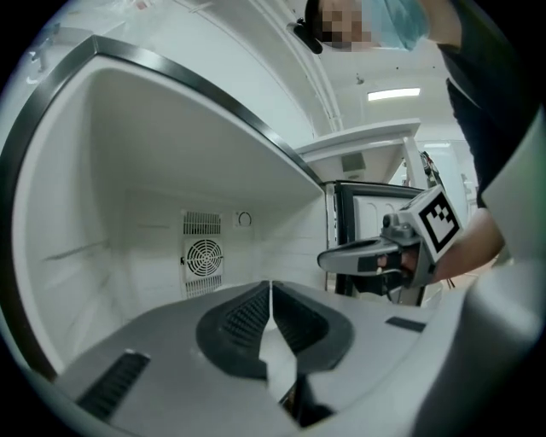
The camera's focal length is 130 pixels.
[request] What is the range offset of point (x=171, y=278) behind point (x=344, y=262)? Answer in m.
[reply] The gap is 0.05 metres.
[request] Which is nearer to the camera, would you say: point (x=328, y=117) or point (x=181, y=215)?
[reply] That's point (x=181, y=215).
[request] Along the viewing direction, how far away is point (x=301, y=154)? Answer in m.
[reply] 0.57 metres.
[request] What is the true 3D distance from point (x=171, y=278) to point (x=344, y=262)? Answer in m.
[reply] approx 0.29 metres
